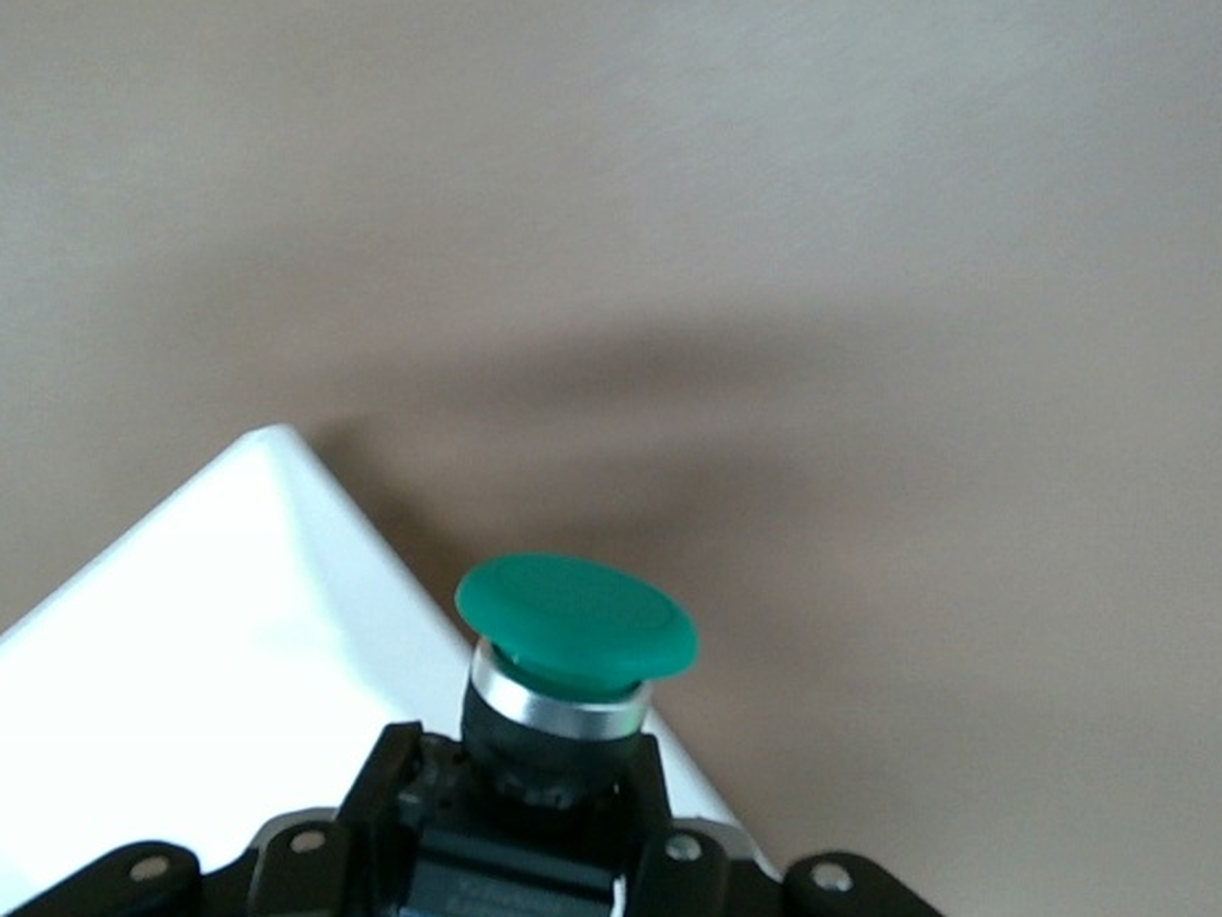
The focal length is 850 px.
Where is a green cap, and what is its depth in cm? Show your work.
Position in the image: (582, 628)
Opposite edges: (457, 600), (693, 659)
Size in the image = √((693 - 457)² + (659 - 600)²) = 243 px
Physical size ≈ 3.7 cm
Depth = focal length · physical size / size in the image = 850 · 3.7 / 243 = 12.9 cm
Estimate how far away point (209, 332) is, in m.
0.382
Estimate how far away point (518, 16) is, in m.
0.320
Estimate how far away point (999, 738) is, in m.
0.380
